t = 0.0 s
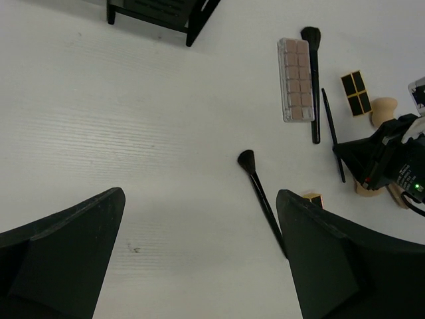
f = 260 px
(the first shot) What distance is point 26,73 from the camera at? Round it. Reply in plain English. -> The range from the camera to point 26,73 is 29 cm.
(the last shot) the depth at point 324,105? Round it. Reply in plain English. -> The camera depth at point 324,105 is 43 cm.
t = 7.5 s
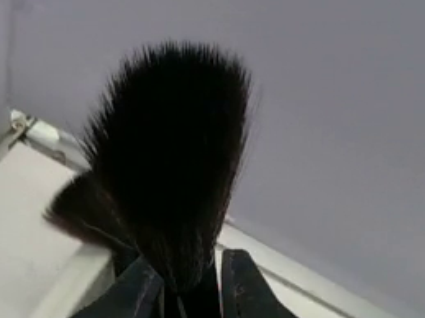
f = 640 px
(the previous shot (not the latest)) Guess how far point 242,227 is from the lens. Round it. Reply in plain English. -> The camera sees point 242,227 at a depth of 37 cm.
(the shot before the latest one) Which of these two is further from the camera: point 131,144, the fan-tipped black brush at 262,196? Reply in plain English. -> Of point 131,144 and the fan-tipped black brush at 262,196, the one with the larger depth is the fan-tipped black brush at 262,196.
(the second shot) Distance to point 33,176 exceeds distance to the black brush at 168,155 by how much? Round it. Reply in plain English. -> Point 33,176 is farther from the camera than the black brush at 168,155 by 43 cm.
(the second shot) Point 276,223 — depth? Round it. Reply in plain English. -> The z-distance from the camera to point 276,223 is 52 cm.
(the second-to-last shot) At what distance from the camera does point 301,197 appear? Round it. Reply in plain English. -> The camera is separated from point 301,197 by 12 cm.
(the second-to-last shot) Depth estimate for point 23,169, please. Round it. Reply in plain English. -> Point 23,169 has a depth from the camera of 28 cm.
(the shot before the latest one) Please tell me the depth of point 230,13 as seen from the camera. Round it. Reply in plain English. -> The camera depth at point 230,13 is 37 cm.
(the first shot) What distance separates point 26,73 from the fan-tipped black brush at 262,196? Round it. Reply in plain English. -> The Euclidean distance from point 26,73 to the fan-tipped black brush at 262,196 measures 33 cm.
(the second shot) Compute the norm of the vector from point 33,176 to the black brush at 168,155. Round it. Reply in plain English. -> The real-world distance between point 33,176 and the black brush at 168,155 is approximately 45 cm.
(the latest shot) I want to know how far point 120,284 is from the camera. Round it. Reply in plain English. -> The estimated depth of point 120,284 from the camera is 12 cm.
